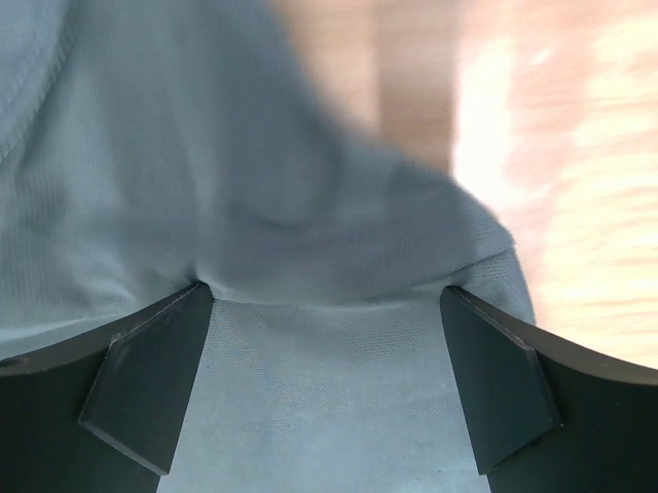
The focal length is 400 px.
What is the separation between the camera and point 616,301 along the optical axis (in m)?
0.153

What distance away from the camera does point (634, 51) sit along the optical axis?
0.114 m

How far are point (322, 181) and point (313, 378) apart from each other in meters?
0.085

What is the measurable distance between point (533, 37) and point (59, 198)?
15.4 centimetres

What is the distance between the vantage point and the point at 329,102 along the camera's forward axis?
0.120m

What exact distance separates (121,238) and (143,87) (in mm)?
50

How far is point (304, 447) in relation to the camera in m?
0.184

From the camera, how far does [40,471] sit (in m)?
0.067

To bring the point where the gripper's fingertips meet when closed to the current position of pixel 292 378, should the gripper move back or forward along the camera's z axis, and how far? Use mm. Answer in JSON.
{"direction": "forward", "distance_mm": 19}

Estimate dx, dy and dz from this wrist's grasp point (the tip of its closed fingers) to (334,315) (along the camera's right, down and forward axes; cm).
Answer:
(0.4, 0.9, 0.4)

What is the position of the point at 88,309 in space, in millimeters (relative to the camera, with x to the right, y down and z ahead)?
(-90, 24, 148)

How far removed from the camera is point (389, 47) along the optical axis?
114 millimetres

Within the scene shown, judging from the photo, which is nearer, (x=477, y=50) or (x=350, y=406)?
(x=477, y=50)

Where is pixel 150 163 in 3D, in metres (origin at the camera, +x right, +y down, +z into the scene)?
(-0.058, -0.026, 0.129)

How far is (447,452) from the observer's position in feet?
0.596

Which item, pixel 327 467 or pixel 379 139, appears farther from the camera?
pixel 327 467

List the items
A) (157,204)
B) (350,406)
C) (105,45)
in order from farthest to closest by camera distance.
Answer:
(350,406) > (157,204) > (105,45)

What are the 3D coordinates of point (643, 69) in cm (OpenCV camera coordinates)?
(9.1, -5.1, 11.6)

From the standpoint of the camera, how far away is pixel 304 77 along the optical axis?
0.384 ft

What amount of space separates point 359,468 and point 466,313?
0.367ft

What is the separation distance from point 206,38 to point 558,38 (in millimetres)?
99

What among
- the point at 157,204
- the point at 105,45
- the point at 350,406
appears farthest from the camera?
the point at 350,406

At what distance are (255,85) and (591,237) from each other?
0.125 metres

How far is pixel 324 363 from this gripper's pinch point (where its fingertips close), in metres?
0.033

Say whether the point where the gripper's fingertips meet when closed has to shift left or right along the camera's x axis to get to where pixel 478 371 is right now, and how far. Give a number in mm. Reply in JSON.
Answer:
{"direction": "right", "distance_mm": 44}

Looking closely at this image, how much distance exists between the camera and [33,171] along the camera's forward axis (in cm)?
12.8

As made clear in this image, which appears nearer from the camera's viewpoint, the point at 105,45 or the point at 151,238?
the point at 105,45
